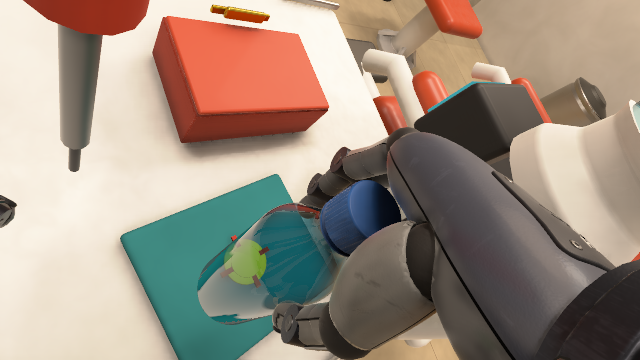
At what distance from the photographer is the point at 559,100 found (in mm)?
2554

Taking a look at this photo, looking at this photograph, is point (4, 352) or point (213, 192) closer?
point (4, 352)

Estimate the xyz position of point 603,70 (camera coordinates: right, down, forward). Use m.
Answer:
(2.415, -0.933, 2.873)

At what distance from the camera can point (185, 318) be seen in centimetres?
35.8

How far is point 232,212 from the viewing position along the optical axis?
0.43 m

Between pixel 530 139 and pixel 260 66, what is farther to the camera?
pixel 260 66

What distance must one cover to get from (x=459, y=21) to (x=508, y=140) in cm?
201.5

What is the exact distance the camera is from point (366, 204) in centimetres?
13.4

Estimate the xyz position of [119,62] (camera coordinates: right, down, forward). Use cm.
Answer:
(-25.7, -15.1, 43.2)

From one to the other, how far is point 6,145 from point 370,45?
1.34 m

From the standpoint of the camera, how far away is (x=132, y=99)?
424mm

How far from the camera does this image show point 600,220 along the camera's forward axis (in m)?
0.21

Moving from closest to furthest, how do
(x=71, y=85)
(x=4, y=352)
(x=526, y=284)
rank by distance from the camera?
(x=526, y=284) → (x=71, y=85) → (x=4, y=352)

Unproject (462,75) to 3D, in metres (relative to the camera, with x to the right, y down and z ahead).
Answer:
(1.276, -0.936, 3.021)

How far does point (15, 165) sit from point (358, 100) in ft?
1.78

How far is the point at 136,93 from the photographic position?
0.43 m

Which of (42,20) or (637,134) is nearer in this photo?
(637,134)

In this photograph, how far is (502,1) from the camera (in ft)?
10.99

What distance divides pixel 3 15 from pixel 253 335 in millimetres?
456

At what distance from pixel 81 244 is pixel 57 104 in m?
0.16

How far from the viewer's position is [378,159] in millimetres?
150

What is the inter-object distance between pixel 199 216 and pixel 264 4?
440 mm

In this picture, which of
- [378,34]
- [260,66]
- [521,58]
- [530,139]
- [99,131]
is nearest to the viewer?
[530,139]
